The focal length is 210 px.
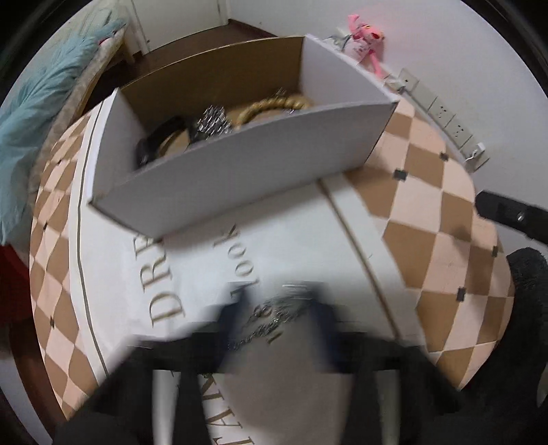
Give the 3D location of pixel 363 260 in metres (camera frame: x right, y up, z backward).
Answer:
(0.059, -0.019, -0.133)

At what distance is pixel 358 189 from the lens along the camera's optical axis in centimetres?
15.1

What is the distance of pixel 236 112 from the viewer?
0.177 metres

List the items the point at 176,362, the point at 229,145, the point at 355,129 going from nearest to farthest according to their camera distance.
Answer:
1. the point at 176,362
2. the point at 229,145
3. the point at 355,129

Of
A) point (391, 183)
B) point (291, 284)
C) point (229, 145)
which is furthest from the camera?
point (391, 183)

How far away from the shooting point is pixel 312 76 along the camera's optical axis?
15.4cm

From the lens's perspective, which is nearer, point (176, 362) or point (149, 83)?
point (176, 362)

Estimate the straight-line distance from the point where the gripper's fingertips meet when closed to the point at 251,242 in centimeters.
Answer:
3.3

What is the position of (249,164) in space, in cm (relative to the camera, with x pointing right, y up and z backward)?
(-1.3, 3.6, -10.5)

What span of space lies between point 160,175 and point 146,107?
0.395 ft

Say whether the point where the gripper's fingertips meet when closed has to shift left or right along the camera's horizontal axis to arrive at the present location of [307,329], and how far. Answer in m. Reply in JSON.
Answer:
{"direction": "right", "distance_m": 0.020}

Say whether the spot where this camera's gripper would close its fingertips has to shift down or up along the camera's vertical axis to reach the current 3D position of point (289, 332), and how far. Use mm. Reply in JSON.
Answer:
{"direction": "down", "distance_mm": 27}

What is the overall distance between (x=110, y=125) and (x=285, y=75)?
0.163 metres

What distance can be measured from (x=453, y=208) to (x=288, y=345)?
0.620 ft

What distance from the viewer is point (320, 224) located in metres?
0.142

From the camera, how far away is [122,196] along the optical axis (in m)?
0.080

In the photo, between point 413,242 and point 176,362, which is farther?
point 413,242

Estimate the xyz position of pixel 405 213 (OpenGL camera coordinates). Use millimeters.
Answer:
(104, 16, -144)

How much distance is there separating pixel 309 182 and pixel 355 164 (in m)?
0.041

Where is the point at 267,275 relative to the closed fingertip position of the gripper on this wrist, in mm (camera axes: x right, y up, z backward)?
(-5, 8, 0)

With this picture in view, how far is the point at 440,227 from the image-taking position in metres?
0.140

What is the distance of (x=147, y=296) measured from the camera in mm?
125

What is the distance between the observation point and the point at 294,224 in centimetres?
14.2

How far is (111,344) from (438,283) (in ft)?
0.867

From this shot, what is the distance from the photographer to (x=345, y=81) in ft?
0.398

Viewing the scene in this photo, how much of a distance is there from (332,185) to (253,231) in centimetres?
6.8
